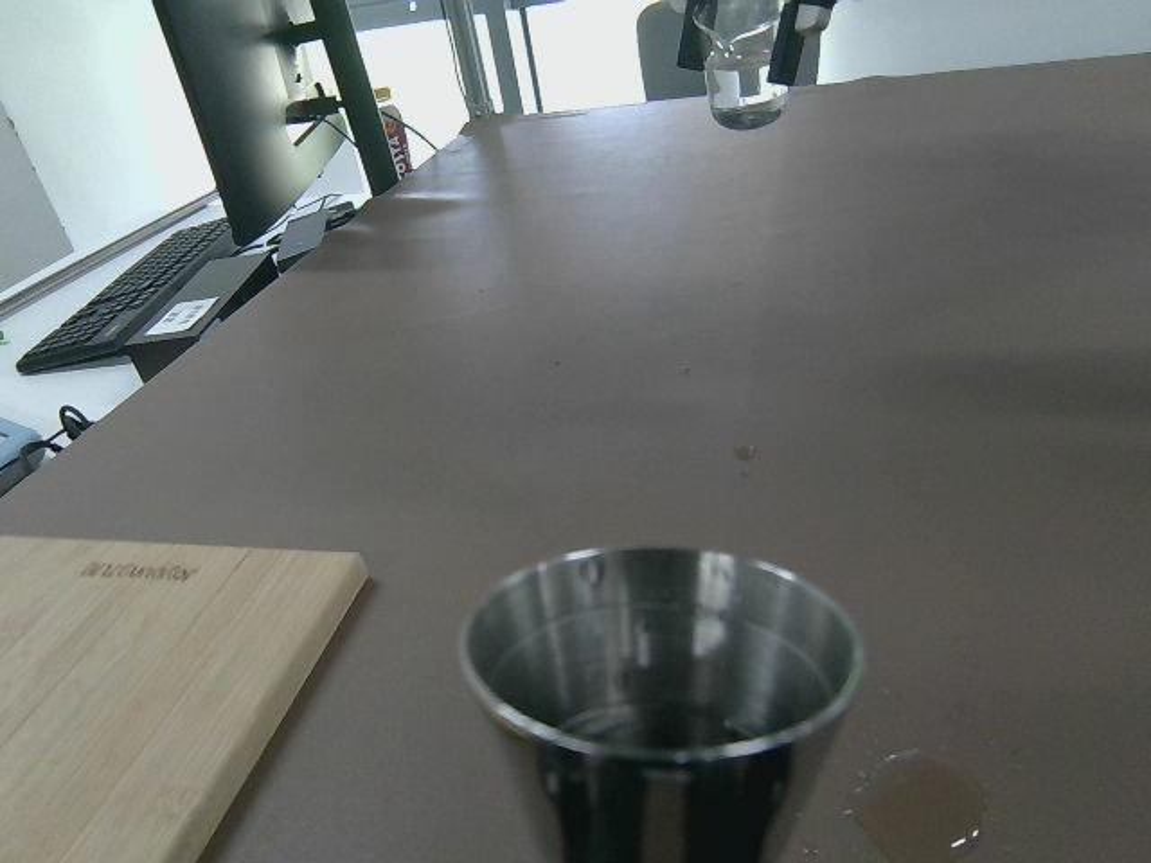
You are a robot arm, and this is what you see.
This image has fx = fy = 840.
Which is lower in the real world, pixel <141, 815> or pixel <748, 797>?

pixel <141, 815>

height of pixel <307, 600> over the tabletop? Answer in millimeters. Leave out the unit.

17

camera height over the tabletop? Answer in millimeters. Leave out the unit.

281

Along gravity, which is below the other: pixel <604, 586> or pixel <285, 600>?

pixel <285, 600>

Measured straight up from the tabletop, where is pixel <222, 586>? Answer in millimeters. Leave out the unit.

17

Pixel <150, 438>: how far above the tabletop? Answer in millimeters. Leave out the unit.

0

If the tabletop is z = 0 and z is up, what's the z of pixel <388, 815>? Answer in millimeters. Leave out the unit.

0

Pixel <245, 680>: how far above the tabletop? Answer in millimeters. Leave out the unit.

17

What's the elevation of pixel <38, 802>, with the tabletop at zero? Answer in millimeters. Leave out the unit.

18

